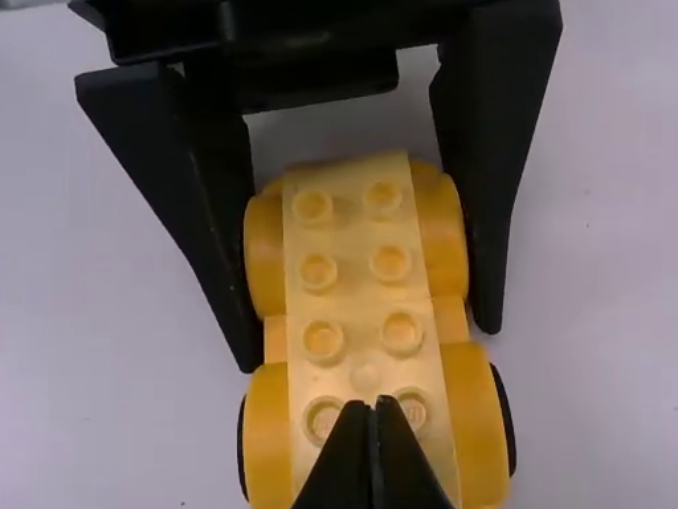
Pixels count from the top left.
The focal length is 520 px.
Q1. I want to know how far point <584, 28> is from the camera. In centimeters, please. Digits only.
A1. 18.4

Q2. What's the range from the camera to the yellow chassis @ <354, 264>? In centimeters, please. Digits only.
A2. 11.6

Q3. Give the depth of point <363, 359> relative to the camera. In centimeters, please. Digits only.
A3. 10.8

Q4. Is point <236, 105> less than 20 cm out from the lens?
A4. Yes

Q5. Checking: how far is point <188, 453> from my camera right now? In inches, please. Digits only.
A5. 5.6

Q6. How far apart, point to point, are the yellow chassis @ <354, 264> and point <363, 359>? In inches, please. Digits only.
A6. 0.8

